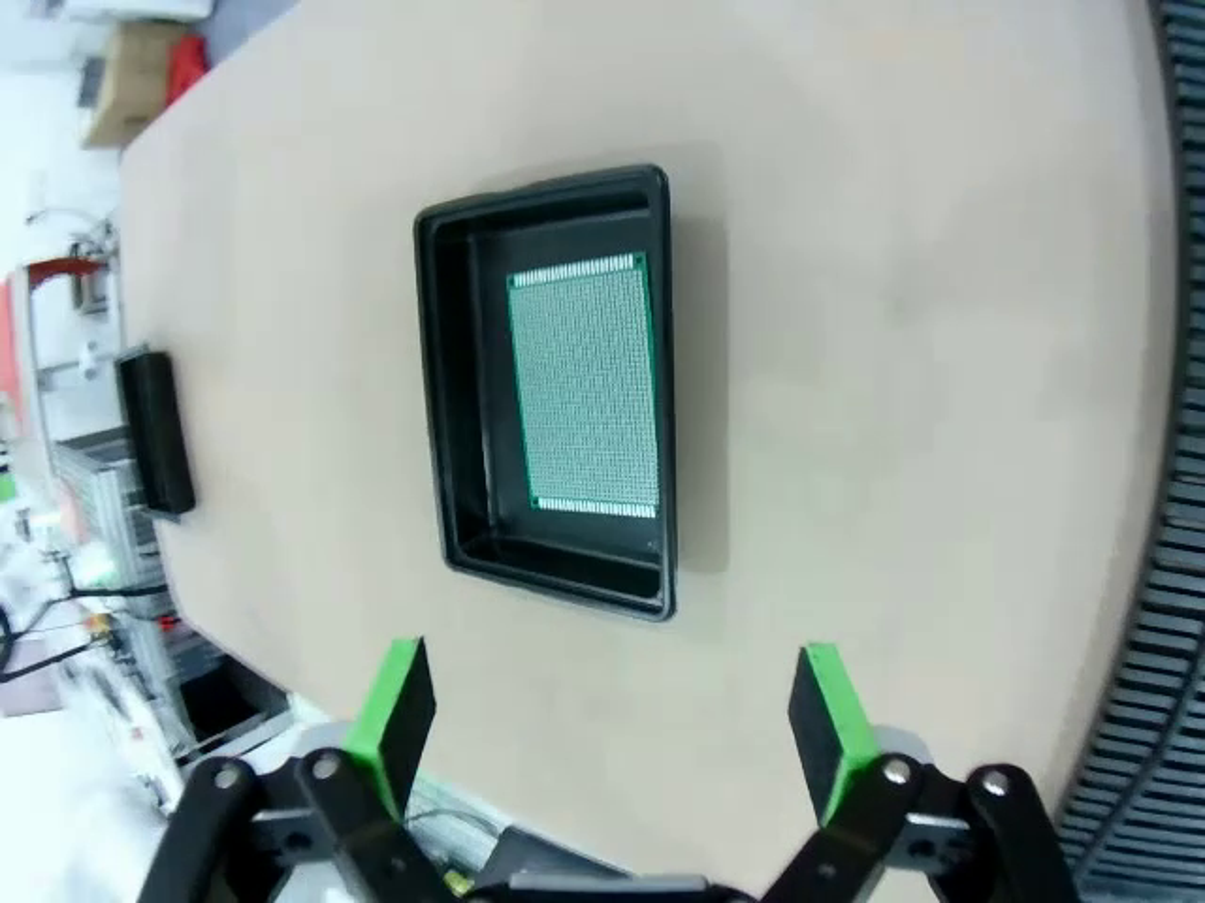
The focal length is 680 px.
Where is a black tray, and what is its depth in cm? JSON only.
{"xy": [584, 236], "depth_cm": 29.9}
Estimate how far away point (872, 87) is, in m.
0.217
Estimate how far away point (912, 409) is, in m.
0.240
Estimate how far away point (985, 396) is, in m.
0.223
